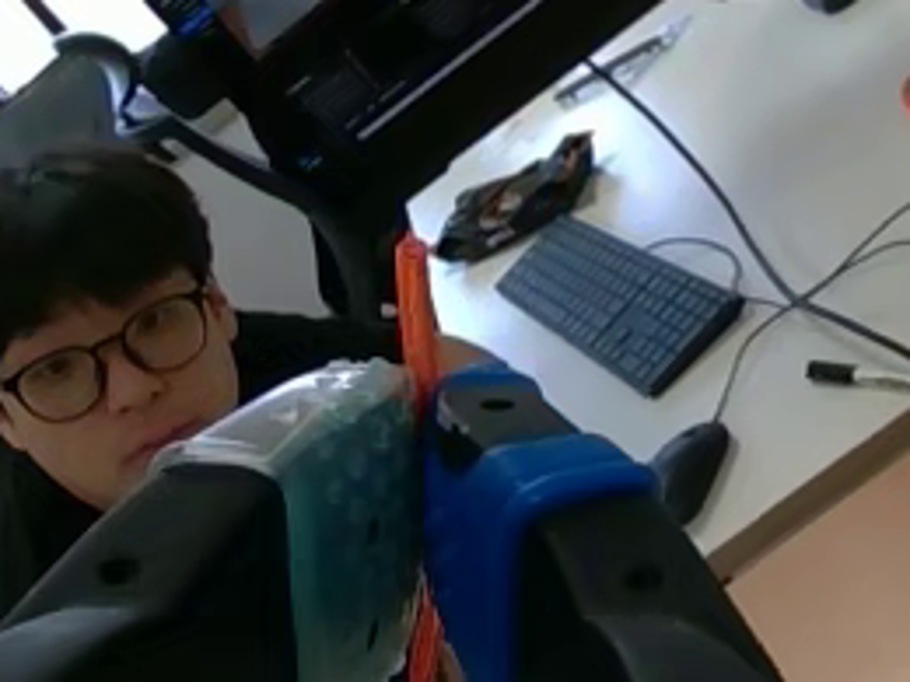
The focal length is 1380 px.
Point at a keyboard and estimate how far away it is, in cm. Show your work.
Location: (610, 295)
Edge pixels: (585, 351), (651, 252)
Size in pixels = √((651 - 585)² + (351 - 252)²) = 119 px
True size ≈ 11.8 cm
Depth = focal length · true size / size in pixels = 1380 · 11.8 / 119 = 136.8 cm
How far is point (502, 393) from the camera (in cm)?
12.3
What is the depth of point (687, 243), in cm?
132.0
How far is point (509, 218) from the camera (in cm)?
159.0
